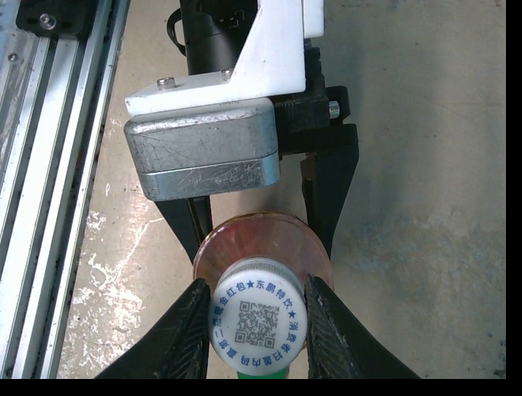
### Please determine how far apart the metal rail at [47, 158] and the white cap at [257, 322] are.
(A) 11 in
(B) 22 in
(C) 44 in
A

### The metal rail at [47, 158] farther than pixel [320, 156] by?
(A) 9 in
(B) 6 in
B

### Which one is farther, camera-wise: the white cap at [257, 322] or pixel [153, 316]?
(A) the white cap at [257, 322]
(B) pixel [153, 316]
B

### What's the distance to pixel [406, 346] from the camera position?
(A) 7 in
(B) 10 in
B

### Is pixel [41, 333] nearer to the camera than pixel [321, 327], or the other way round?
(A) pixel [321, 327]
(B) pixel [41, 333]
A

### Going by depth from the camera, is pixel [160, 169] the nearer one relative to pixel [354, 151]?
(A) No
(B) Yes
B

